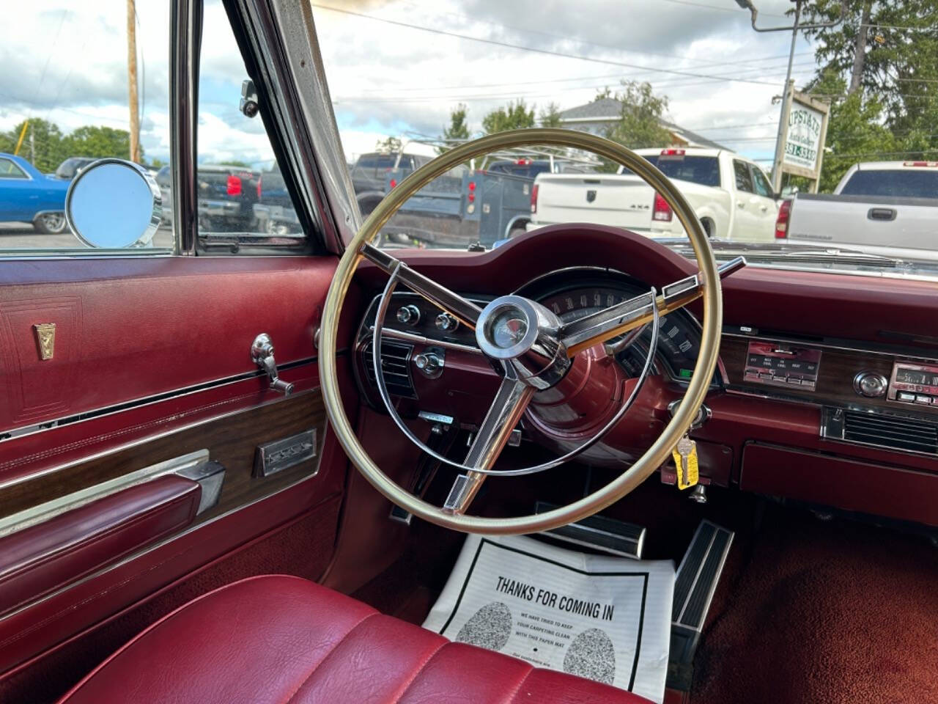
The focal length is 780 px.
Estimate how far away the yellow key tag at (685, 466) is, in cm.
143.2
